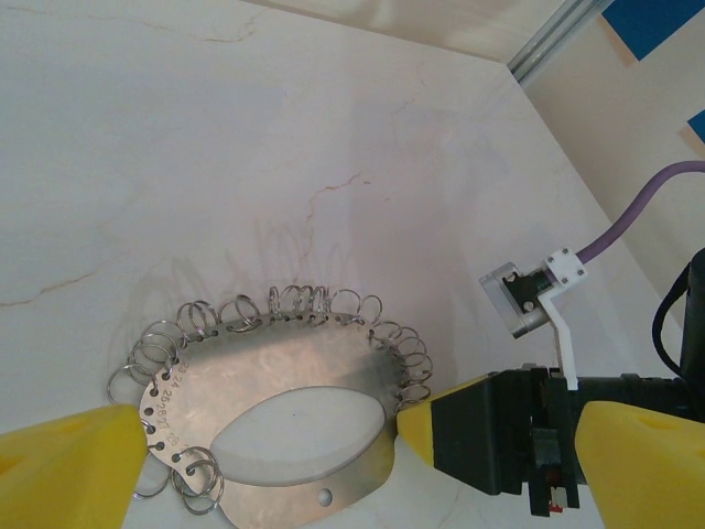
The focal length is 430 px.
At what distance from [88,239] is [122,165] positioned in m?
0.059

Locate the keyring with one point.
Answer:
(275, 364)

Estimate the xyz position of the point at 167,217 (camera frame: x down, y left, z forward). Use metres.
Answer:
(-0.030, 0.119, 0.277)

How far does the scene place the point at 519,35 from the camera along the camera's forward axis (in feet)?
2.209

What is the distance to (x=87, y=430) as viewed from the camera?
78 mm

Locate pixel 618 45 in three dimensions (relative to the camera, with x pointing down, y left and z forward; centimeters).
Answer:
(-31.8, -38.8, 62.6)

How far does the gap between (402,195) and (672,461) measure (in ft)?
1.147

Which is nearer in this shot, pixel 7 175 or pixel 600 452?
pixel 600 452

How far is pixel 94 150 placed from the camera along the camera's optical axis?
0.273m

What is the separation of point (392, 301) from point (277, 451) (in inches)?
5.56

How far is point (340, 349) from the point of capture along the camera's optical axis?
0.291m

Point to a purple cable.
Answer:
[636, 211]

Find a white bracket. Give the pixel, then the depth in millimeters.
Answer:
(564, 341), 227 millimeters

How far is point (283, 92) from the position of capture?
392 mm

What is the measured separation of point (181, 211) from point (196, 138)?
0.222ft

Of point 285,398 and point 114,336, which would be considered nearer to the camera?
point 114,336

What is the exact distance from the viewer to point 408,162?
17.08 inches

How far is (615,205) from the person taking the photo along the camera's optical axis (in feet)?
2.149

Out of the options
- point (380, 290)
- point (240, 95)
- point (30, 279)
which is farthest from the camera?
point (240, 95)

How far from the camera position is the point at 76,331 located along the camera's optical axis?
0.220 meters
